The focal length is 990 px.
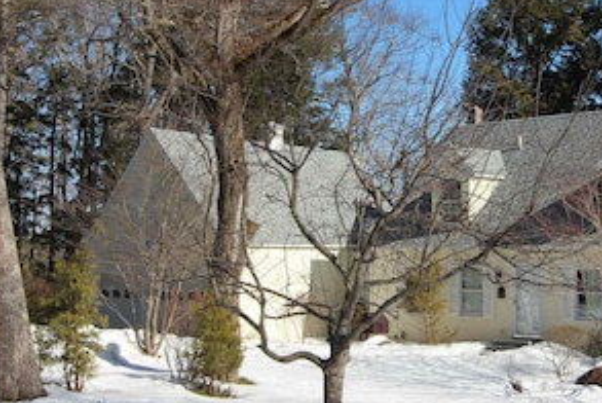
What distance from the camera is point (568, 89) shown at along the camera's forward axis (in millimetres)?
34627

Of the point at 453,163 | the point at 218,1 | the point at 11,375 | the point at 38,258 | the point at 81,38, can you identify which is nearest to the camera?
the point at 453,163

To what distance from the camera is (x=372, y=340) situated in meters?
21.9

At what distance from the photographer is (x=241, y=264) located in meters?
9.21

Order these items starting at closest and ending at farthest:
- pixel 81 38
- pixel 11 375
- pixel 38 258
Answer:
1. pixel 11 375
2. pixel 81 38
3. pixel 38 258

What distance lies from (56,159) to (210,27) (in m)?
23.0

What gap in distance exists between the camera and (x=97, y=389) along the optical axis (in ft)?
39.9

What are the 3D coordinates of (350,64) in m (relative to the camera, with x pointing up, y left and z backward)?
(1.23, -0.45, -8.96)

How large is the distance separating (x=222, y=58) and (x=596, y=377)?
7931 millimetres

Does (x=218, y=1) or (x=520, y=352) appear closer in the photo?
(x=218, y=1)

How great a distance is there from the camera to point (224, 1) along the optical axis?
541 inches

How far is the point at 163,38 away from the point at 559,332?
38.0 feet

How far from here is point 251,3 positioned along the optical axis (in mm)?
15038

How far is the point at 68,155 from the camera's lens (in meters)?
36.2

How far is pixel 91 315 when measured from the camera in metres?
14.5

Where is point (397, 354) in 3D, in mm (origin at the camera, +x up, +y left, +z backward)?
(-3009, -1905, -19426)

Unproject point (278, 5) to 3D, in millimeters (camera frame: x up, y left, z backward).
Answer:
(2947, 325, -15012)

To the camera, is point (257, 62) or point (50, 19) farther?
point (50, 19)

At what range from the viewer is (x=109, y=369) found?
14369mm

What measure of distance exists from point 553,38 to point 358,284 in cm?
2967

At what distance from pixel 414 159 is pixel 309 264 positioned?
57.6 feet

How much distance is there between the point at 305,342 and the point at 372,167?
1409 cm

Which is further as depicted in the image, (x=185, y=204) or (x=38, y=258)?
(x=38, y=258)
